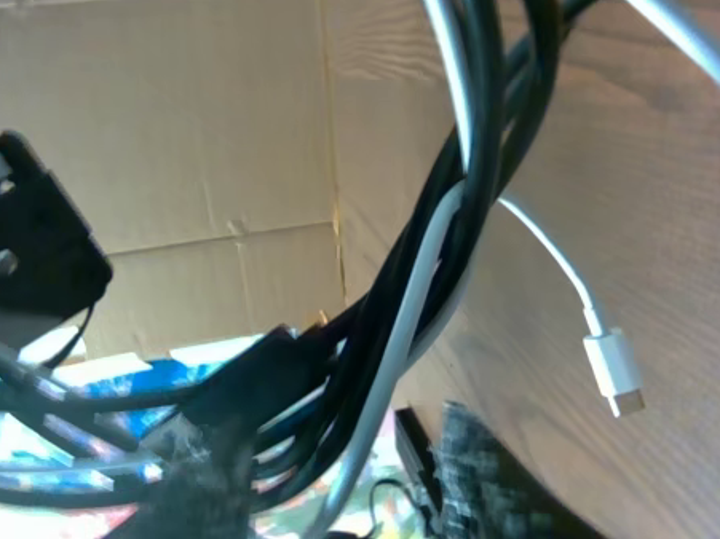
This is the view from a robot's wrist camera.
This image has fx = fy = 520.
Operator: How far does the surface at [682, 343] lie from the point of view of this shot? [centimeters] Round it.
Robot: 21cm
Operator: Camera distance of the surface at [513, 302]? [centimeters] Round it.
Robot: 34cm
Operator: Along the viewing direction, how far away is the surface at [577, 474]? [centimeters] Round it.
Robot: 30cm
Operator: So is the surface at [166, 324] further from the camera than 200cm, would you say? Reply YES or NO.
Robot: NO
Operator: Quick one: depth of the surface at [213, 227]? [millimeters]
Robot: 860mm
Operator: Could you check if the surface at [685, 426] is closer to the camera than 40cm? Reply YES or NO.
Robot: YES
